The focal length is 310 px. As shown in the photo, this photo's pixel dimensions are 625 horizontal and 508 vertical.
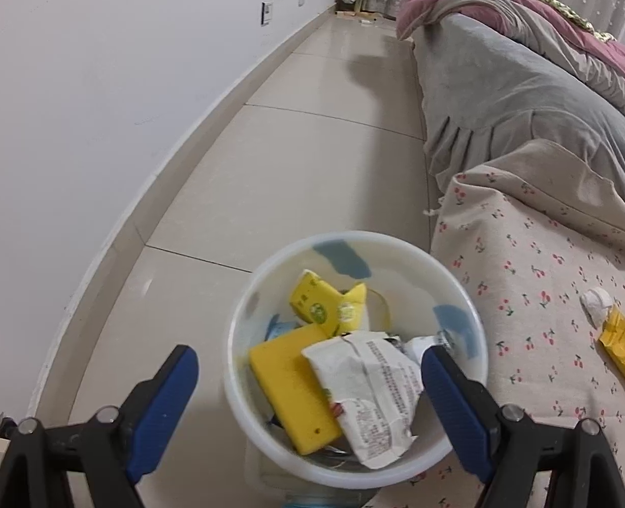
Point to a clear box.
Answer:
(317, 497)

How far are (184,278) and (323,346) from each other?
41.8cm

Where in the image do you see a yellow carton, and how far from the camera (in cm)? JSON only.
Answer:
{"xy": [322, 302], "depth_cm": 23.2}

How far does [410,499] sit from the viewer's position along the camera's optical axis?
0.613 feet

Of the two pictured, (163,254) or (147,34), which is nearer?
(147,34)

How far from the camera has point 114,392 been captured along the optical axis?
40.5 centimetres

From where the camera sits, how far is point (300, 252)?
23.3cm

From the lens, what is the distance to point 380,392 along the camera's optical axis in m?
0.190

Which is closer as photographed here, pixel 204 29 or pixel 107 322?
pixel 107 322

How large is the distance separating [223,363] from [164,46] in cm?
58.1

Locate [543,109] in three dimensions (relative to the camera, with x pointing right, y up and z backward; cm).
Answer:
(25.1, 16.0, -24.5)

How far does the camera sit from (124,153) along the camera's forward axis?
456 millimetres

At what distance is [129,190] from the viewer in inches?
19.66

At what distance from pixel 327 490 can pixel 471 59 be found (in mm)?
741

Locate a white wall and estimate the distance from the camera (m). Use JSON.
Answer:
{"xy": [68, 101], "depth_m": 0.290}

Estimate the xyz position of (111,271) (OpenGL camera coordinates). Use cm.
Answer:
(-36.0, -2.8, -47.7)

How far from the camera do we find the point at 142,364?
0.441m

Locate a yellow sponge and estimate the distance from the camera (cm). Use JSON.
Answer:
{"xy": [289, 380], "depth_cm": 19.2}

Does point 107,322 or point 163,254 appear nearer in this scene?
point 107,322

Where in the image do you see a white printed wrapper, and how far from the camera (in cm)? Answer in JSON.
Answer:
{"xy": [372, 395], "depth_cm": 18.9}

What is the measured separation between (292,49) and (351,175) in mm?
923

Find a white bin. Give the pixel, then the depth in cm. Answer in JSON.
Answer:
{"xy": [266, 436], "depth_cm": 15.7}

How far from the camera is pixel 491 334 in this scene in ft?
0.655
